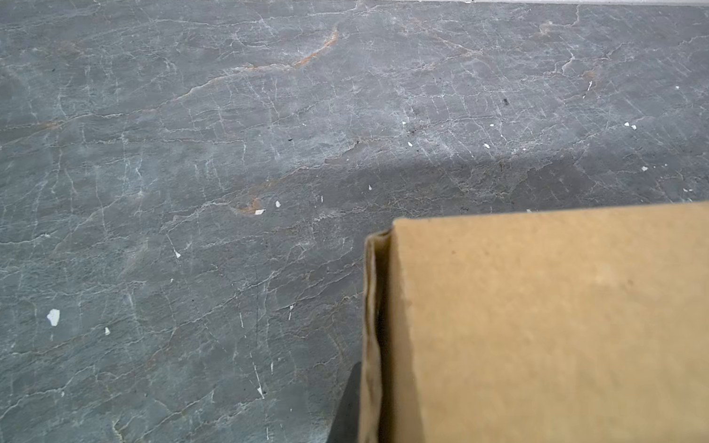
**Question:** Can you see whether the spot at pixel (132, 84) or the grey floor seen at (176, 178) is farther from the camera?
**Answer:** the spot at pixel (132, 84)

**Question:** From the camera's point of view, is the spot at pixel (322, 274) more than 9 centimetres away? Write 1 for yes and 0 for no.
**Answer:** 1

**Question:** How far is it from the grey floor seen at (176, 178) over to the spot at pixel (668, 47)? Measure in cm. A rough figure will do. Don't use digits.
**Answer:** fifty-eight centimetres

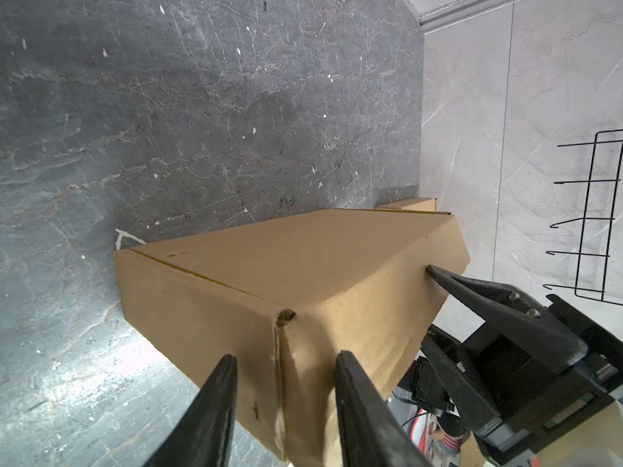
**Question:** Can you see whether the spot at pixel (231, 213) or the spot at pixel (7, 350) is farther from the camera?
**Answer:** the spot at pixel (231, 213)

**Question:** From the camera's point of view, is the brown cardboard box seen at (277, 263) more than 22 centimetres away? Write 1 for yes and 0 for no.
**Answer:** 0

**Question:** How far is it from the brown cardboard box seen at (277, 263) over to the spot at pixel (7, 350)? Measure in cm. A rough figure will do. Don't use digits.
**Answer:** sixteen centimetres

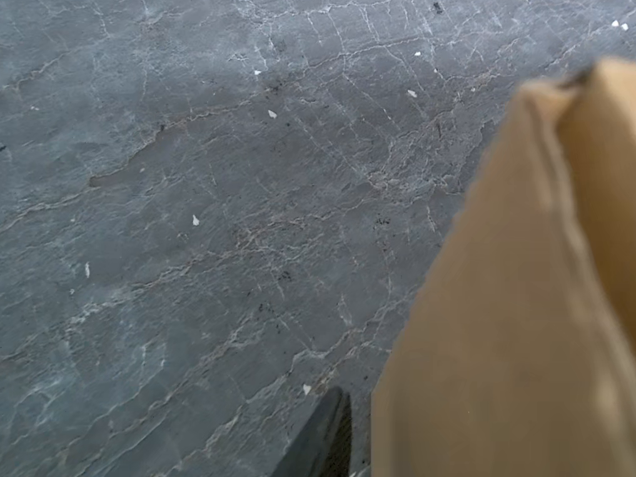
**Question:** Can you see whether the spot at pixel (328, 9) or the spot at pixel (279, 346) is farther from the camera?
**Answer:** the spot at pixel (328, 9)

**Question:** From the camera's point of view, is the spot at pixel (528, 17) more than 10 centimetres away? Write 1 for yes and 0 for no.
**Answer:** 1

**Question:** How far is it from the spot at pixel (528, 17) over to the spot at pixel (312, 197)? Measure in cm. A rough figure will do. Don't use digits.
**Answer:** eighteen centimetres

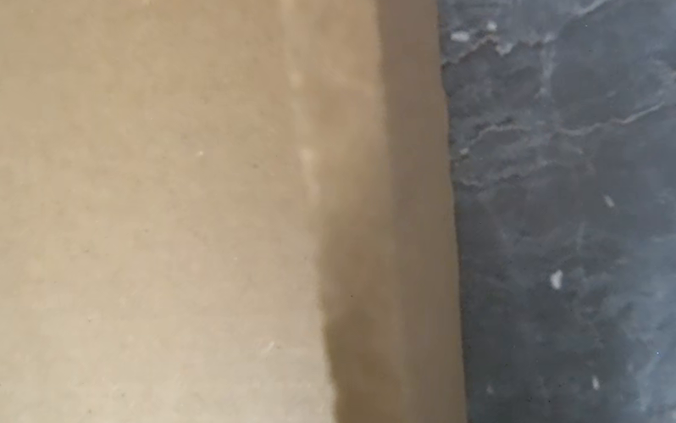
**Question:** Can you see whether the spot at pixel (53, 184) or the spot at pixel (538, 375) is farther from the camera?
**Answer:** the spot at pixel (53, 184)

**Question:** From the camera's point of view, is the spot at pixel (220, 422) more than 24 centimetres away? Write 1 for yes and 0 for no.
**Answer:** 0

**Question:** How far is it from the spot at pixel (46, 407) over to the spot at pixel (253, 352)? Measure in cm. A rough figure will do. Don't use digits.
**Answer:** five centimetres

